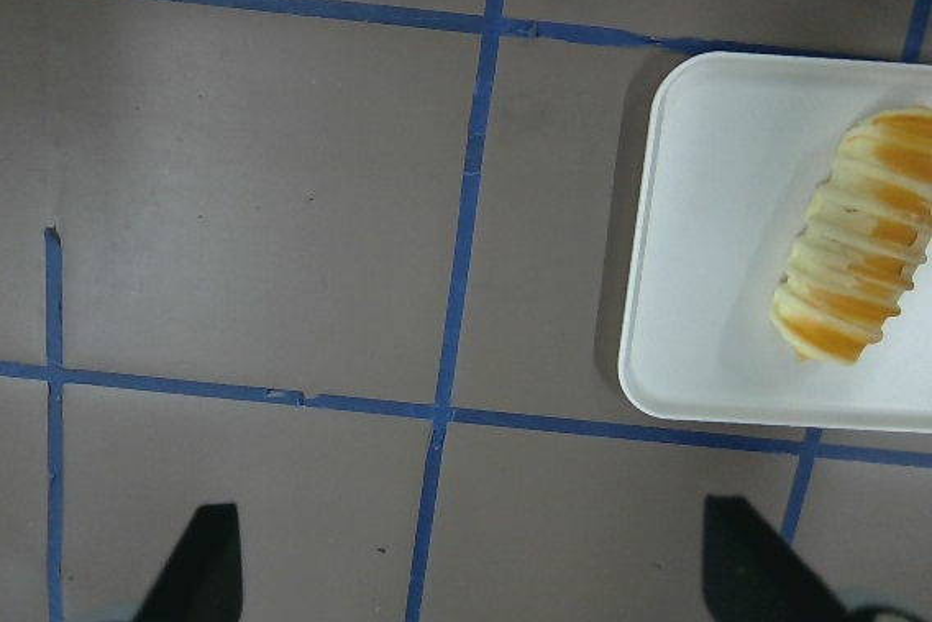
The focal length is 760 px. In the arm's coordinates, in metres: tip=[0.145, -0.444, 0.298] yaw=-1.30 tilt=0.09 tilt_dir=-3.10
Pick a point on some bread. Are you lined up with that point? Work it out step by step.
Bread: at (857, 253)
Going straight down, the gripper lands at: (442, 246)
Gap right in the image ≈ 0.227 m
Gap up in the image ≈ 0.001 m
Image right, in the arm's axes = (cos(yaw), sin(yaw)) = (cos(-1.30), sin(-1.30)) = (0.267, -0.964)
Image up, in the arm's axes = (-sin(yaw), cos(yaw)) = (0.964, 0.267)
Move = gap right × image right + gap up × image up = 0.227 × (0.267, -0.964) + 0.001 × (0.964, 0.267) = (0.062, -0.219) m
New position = tip + move = (0.145, -0.444) + (0.062, -0.219) = (0.207, -0.663) m
Distance to move = √(0.062² + (-0.219)²) = 0.228 m
Lined up (within 0.02 m)? 0.228 ≥ 0.02, so no
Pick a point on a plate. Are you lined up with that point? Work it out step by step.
Plate: at (747, 127)
Going straight down, the gripper lands at: (442, 246)
Gap right in the image ≈ 0.176 m
Gap up in the image ≈ 0.069 m
Image right, in the arm's axes = (cos(yaw), sin(yaw)) = (cos(-1.30), sin(-1.30)) = (0.267, -0.964)
Image up, in the arm's axes = (-sin(yaw), cos(yaw)) = (0.964, 0.267)
Move = gap right × image right + gap up × image up = 0.176 × (0.267, -0.964) + 0.069 × (0.964, 0.267) = (0.114, -0.151) m
New position = tip + move = (0.145, -0.444) + (0.114, -0.151) = (0.259, -0.595) m
Distance to move = √(0.114² + (-0.151)²) = 0.189 m
Lined up (within 0.02 m)? 0.189 ≥ 0.02, so no
